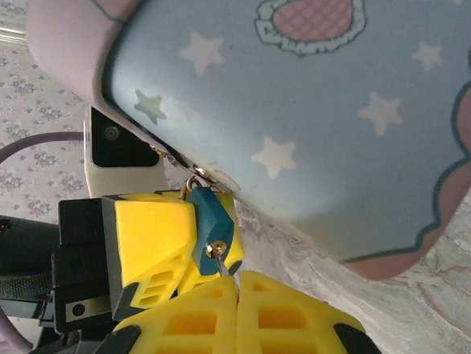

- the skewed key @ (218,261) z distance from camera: 0.113 m
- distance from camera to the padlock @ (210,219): 0.112 m
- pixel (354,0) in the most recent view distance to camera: 0.052 m
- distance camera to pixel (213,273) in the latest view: 0.118 m
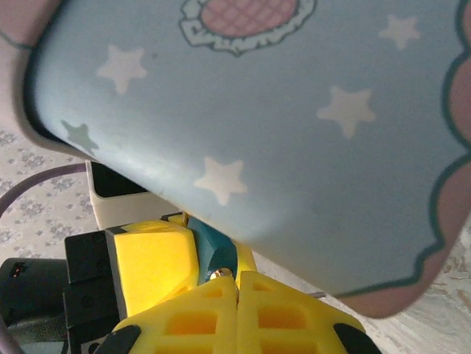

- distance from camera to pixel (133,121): 0.051 m
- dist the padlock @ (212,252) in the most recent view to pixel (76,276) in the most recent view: 0.096 m
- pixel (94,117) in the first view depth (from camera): 0.177 m
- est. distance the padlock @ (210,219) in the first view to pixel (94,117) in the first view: 0.109 m
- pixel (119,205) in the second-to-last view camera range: 0.127 m
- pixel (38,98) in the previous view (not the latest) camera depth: 0.755 m
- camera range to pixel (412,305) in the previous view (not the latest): 0.170 m
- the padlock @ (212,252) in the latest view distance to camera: 0.102 m
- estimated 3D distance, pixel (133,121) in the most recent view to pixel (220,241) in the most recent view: 0.062 m
